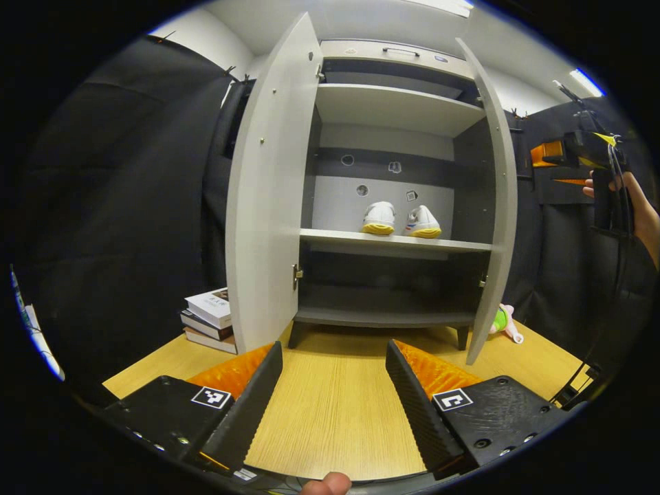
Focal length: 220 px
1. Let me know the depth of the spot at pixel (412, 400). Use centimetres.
roughly 8.0 cm
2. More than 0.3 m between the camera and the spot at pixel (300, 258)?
yes
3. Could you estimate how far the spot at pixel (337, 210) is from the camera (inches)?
roughly 28.8 in
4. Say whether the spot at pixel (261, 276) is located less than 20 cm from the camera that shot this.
no
